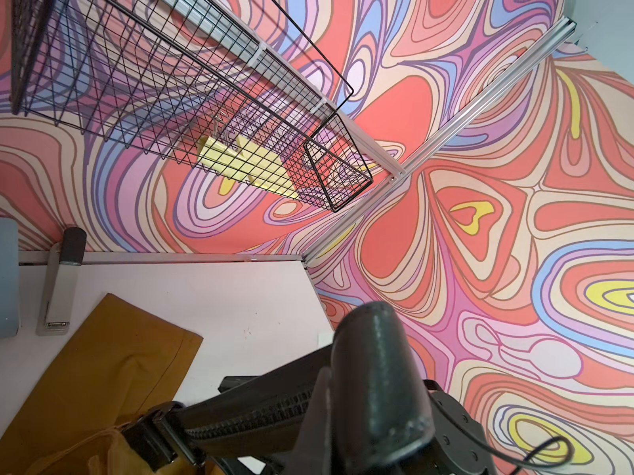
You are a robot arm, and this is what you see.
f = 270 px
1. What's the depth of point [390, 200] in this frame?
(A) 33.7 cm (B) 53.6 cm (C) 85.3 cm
C
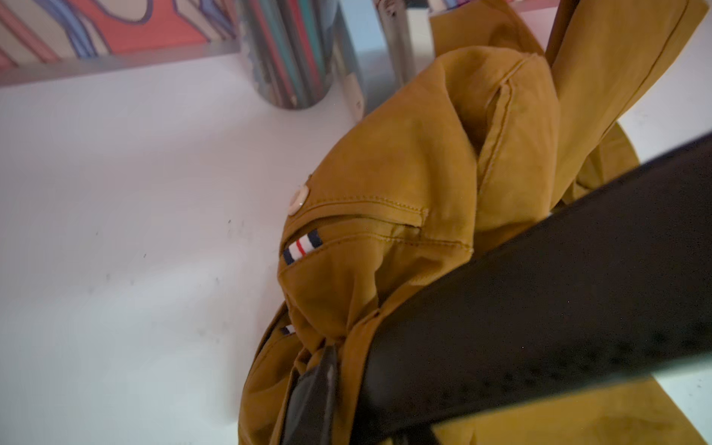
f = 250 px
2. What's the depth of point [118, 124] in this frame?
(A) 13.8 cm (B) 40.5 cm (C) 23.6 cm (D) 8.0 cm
C
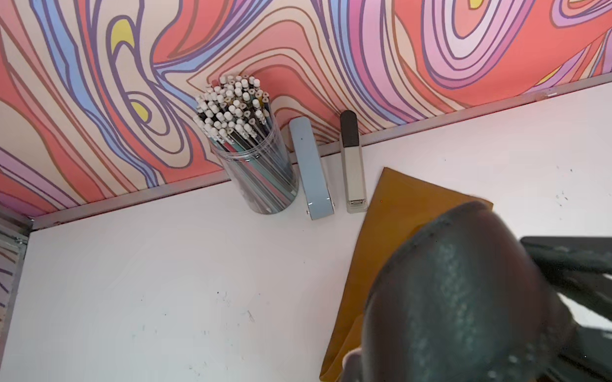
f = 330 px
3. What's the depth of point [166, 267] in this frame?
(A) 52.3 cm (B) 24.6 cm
A
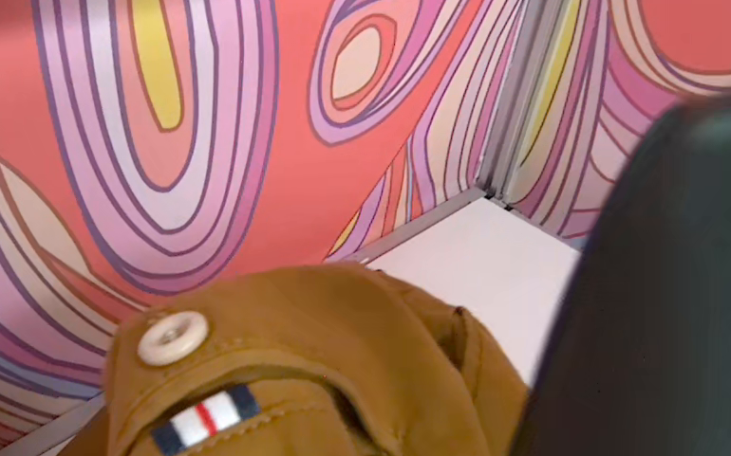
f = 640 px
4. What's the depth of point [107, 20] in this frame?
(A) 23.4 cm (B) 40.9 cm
B
